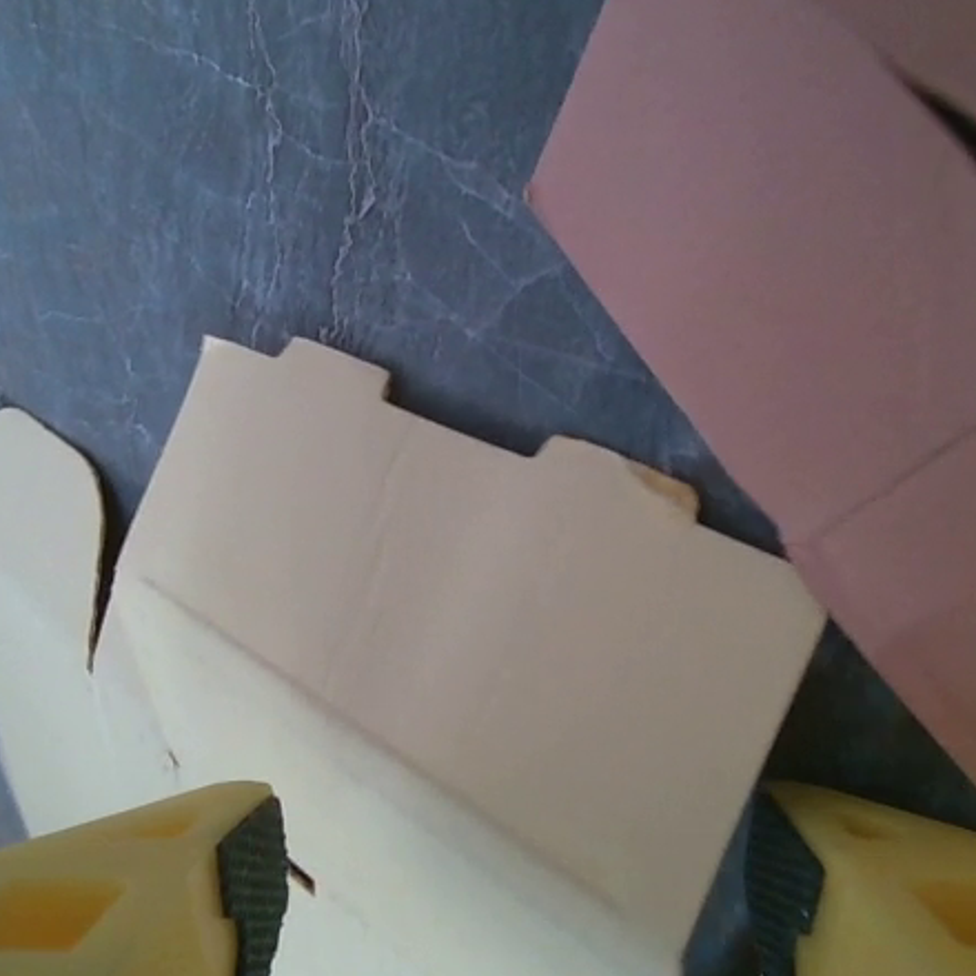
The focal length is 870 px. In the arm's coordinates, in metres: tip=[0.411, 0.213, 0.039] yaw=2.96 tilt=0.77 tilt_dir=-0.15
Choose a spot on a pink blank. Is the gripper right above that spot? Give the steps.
Pink blank: pixel (948, 302)
Spot straight below the gripper: (546, 795)
Offset right in the image ≈ 0.025 m
Offset up in the image ≈ 0.057 m
Image right, in the arm's axes = (cos(yaw), sin(yaw)) = (cos(2.96), sin(2.96)) = (-0.984, 0.181)
Image up, in the arm's axes = (-sin(yaw), cos(yaw)) = (-0.181, -0.984)
Move = offset right * image right + offset up * image up = 0.025 * (-0.984, 0.181) + 0.057 * (-0.181, -0.984) = (-0.035, -0.052) m
Goal = tip + move = (0.411, 0.213) + (-0.035, -0.052) = (0.376, 0.161) m
Distance to move = sqrt((-0.035)^2 + (-0.052)^2) = 0.063 m
Lined up (within 0.02 m)? 0.063 >= 0.02, so no
